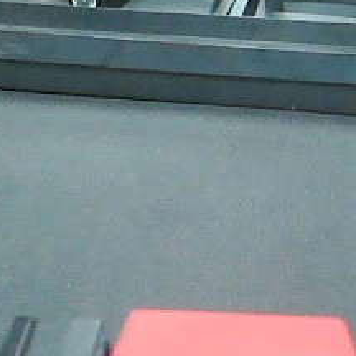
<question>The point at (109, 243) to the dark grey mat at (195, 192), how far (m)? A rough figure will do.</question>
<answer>0.12 metres</answer>
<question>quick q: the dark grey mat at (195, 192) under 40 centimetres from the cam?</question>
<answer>no</answer>
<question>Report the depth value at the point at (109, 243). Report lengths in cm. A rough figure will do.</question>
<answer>70 centimetres</answer>
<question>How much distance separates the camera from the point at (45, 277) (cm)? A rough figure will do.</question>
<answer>66 centimetres</answer>
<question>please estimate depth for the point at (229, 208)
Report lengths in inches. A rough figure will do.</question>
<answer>30 inches</answer>
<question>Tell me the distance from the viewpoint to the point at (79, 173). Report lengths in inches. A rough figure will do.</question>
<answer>32 inches</answer>
